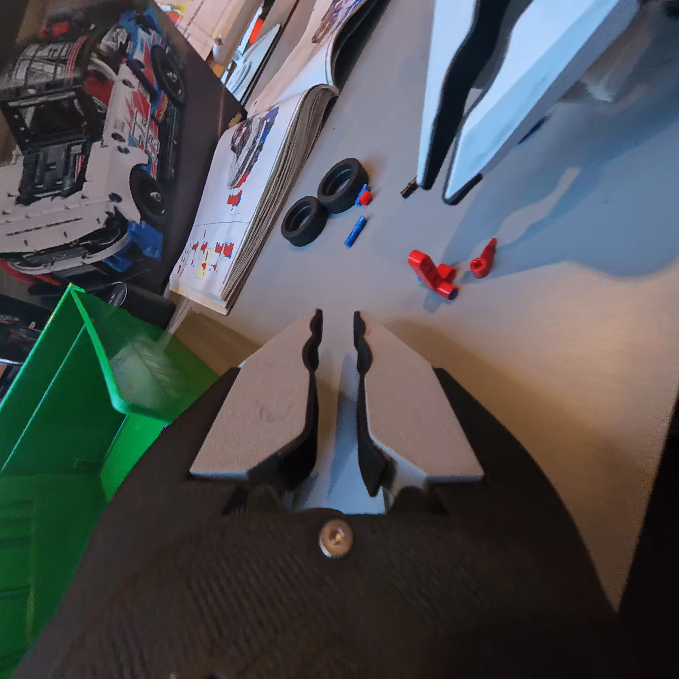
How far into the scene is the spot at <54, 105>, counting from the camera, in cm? 30.6 centimeters
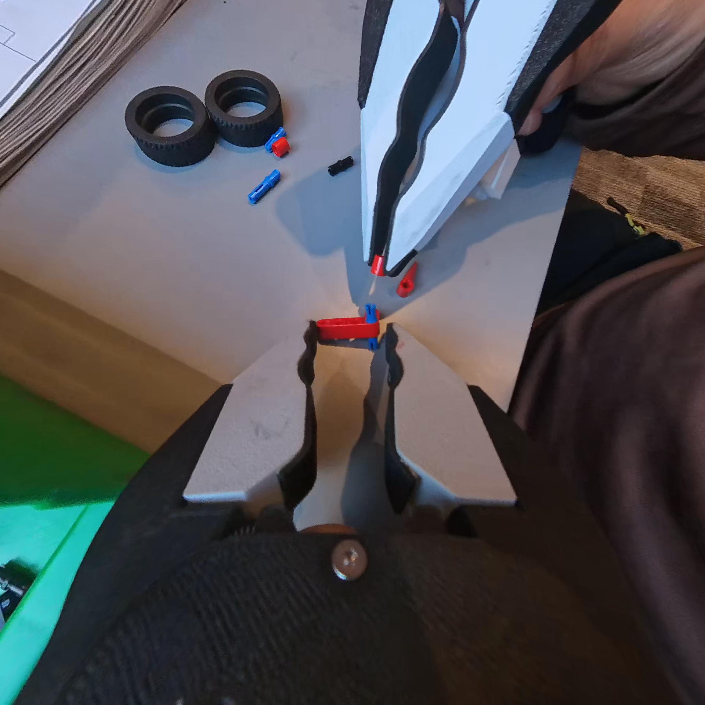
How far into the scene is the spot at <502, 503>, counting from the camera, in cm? 6.2 centimeters
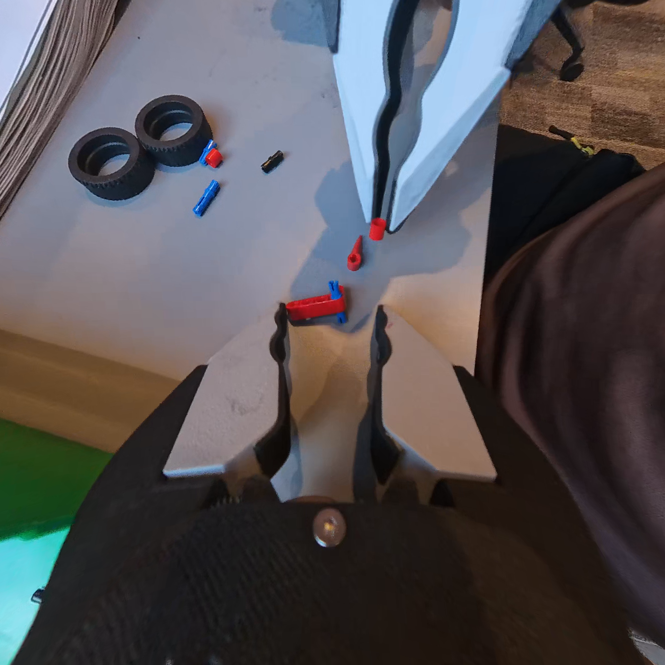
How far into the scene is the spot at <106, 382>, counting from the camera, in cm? 14.7 centimeters
